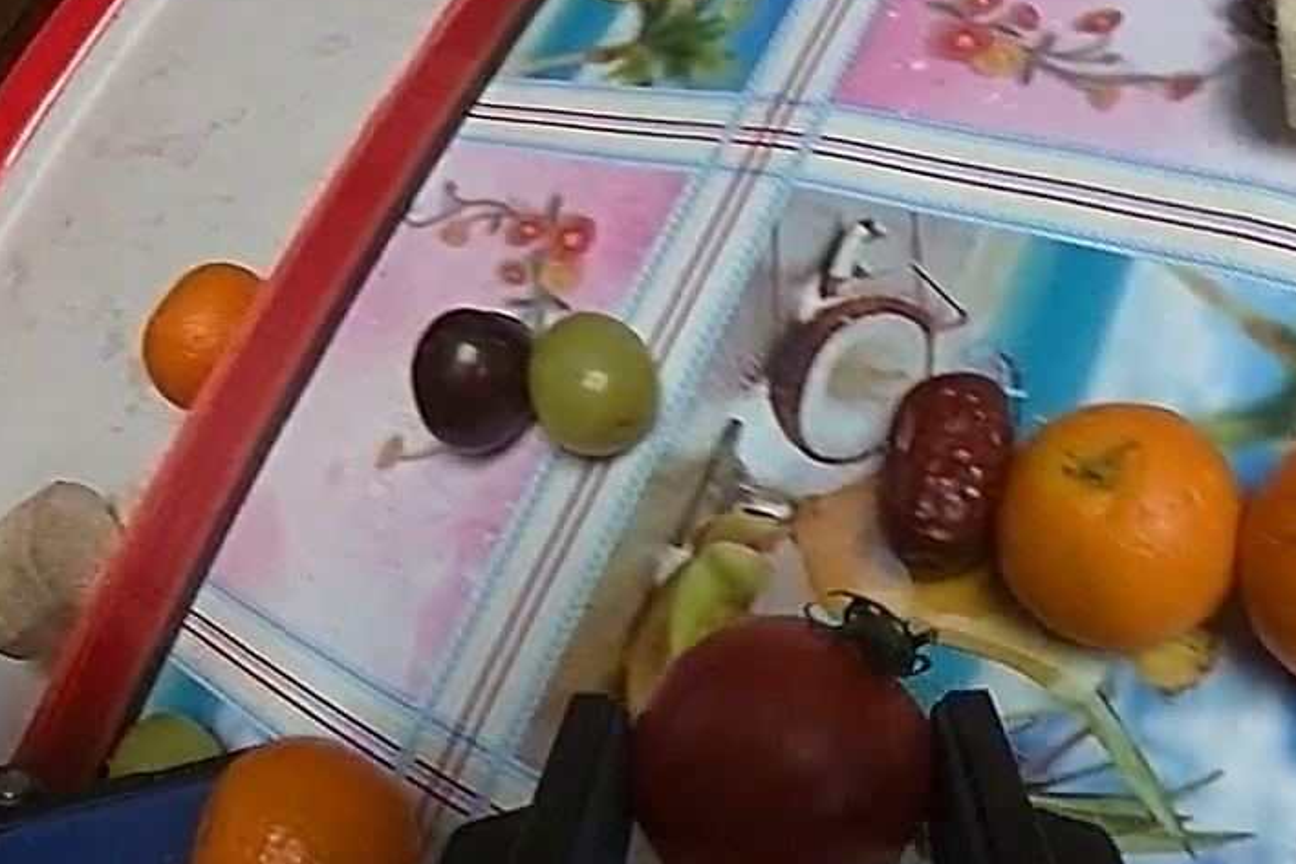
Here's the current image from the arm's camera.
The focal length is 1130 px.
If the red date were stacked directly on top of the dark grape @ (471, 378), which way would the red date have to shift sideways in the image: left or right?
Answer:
left
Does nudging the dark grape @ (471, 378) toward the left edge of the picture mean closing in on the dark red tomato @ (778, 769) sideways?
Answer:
no
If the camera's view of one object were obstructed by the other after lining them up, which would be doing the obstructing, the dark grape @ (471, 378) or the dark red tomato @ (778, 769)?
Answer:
the dark red tomato
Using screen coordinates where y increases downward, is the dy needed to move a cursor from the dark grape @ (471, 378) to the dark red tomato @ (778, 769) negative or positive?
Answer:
positive
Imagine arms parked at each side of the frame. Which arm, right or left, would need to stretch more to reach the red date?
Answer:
left
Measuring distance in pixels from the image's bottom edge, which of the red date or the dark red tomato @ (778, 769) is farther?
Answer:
the red date
